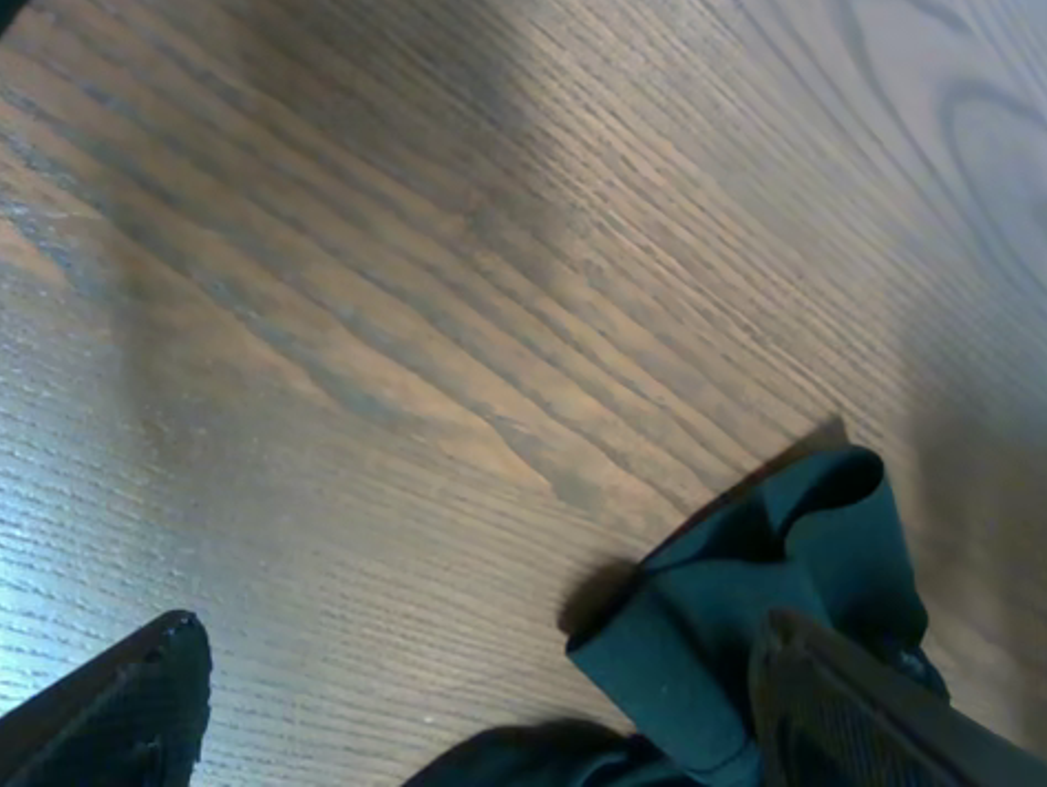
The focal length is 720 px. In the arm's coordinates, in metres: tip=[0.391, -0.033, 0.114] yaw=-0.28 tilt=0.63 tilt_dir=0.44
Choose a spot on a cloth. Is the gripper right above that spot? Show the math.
Cloth: pixel (800, 547)
Spot straight below the gripper: (252, 486)
Offset right in the picture ~ 0.218 m
Offset up in the picture ~ -0.040 m
Picture right, in the arm's axes = (cos(yaw), sin(yaw)) = (cos(-0.28), sin(-0.28)) = (0.961, -0.276)
Picture up, in the arm's axes = (-sin(yaw), cos(yaw)) = (0.276, 0.961)
Move = offset right * picture right + offset up * picture up = 0.218 * (0.961, -0.276) + (-0.040) * (0.276, 0.961) = (0.198, -0.099) m
New position = tip + move = (0.391, -0.033) + (0.198, -0.099) = (0.589, -0.132) m
Distance to move = sqrt(0.198**2 + (-0.099)**2) = 0.221 m
Lined up (within 0.02 m)? 0.221 >= 0.02, so no
